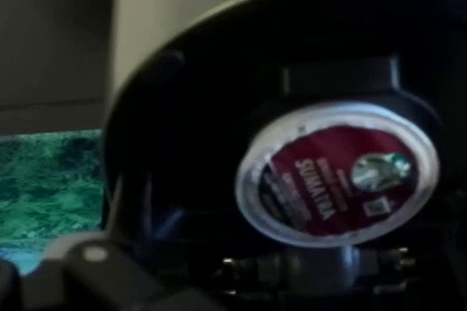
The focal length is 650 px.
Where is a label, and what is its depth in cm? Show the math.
Position in the image: (342, 174)
Endpoints: (260, 197), (414, 163)
Size in the image = √((414 − 260)² + (197 − 163)²) = 158 px
Real size ≈ 3.9 cm
Depth = focal length × real size ÷ size in the image = 650 × 3.9 ÷ 158 = 16.0 cm
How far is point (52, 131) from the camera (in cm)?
26.8
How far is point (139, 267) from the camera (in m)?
0.12
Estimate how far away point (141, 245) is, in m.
0.13
